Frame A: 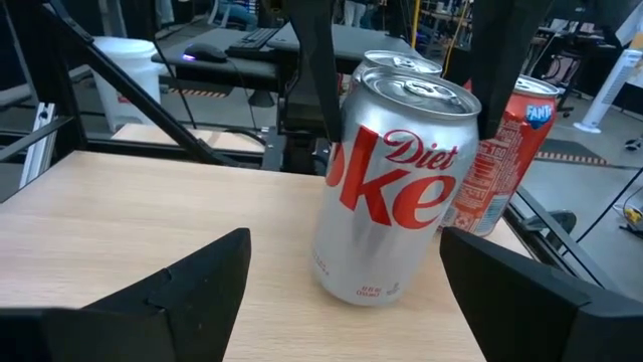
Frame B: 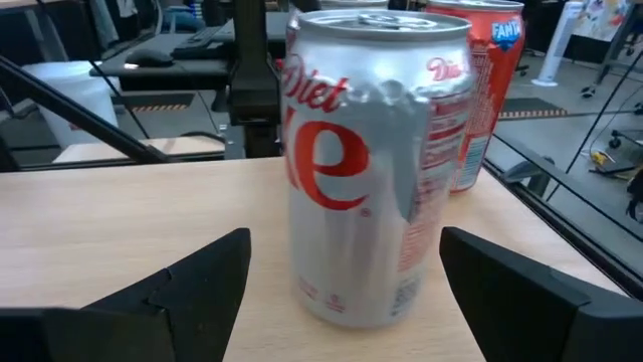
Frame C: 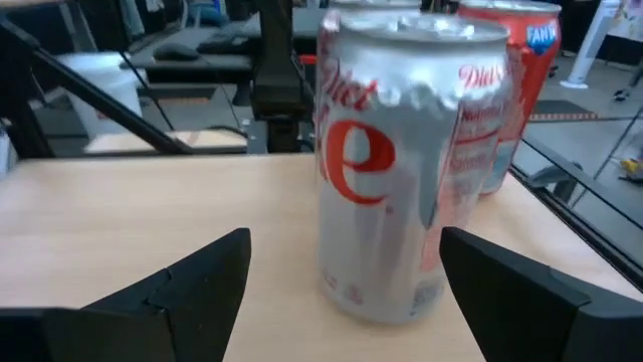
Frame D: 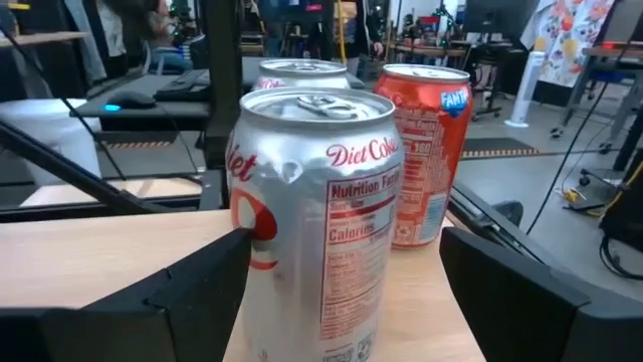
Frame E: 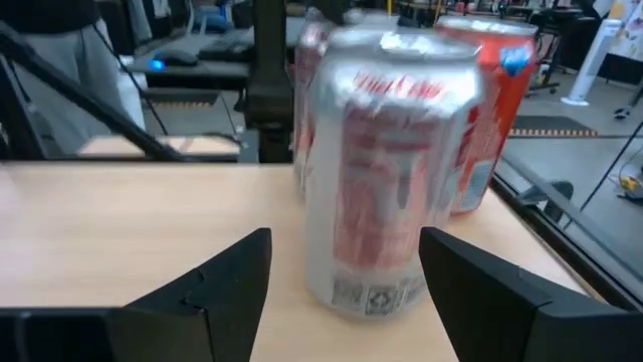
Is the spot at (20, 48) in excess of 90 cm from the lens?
No.
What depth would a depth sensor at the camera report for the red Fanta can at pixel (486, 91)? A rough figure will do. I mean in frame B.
19 cm.
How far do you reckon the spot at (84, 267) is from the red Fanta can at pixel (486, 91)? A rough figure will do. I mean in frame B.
25 cm.
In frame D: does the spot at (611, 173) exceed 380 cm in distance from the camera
No.
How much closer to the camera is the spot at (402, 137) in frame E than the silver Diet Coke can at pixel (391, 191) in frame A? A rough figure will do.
4 cm.
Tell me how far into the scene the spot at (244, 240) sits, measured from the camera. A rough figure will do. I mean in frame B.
10 cm.
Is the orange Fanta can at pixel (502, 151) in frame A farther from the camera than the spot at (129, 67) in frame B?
No.
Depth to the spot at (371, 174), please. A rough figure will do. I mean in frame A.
14 cm.
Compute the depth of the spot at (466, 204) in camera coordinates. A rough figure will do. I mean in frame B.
23 cm.
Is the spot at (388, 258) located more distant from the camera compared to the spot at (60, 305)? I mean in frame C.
No.
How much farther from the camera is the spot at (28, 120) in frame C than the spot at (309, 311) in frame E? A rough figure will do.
27 cm.
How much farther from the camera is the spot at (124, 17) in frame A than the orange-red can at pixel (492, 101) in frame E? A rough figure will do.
308 cm.
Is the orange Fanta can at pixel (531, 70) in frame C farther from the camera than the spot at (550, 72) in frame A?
No.
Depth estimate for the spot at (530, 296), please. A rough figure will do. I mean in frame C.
7 cm.
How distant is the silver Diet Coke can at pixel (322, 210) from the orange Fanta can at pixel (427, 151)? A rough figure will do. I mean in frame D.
12 cm.
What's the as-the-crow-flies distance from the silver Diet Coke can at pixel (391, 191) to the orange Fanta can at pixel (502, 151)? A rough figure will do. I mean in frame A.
11 cm.
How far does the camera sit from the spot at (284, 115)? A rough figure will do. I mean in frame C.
48 cm.
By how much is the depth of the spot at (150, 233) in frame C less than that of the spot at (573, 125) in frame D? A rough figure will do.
382 cm.
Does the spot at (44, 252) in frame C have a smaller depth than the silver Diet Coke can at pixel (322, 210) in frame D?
No.
